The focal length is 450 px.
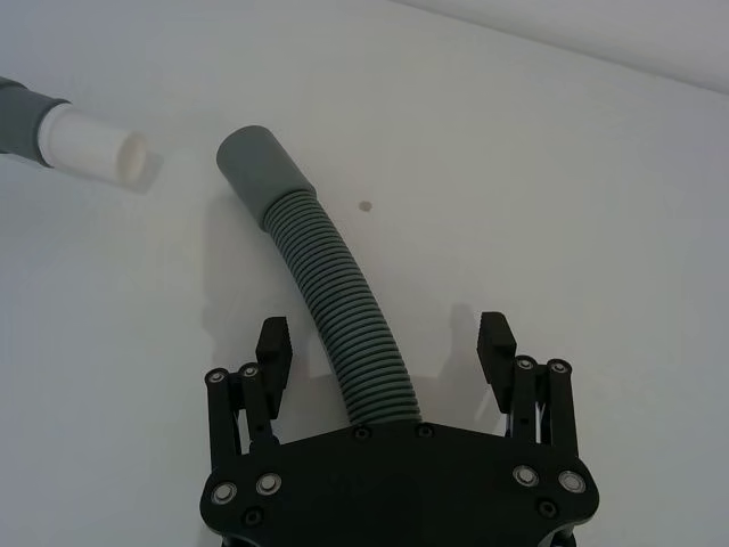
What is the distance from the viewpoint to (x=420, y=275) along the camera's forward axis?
0.181m

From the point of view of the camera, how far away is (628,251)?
0.200 meters

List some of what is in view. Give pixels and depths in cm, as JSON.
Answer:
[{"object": "plain cuff", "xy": [260, 160], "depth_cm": 17.7}]

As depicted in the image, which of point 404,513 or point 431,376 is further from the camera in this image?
point 431,376

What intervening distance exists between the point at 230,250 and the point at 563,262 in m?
0.141

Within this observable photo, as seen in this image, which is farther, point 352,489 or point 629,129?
point 629,129

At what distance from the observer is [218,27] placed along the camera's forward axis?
0.749 feet

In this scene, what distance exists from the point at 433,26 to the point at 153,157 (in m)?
0.164

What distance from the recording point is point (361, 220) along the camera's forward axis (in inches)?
7.52

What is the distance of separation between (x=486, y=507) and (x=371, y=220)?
0.401 feet

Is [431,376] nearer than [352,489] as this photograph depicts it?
No

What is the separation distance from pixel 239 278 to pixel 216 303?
13mm

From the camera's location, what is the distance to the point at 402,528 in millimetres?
91

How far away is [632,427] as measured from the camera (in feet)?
0.547

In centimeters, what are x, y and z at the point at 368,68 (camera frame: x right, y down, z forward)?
(0.1, -10.3, 22.6)

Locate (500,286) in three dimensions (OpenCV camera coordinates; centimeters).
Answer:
(5.5, 0.6, 18.3)

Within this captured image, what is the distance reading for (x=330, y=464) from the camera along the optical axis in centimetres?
10.7

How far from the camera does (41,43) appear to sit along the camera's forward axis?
21.8 centimetres
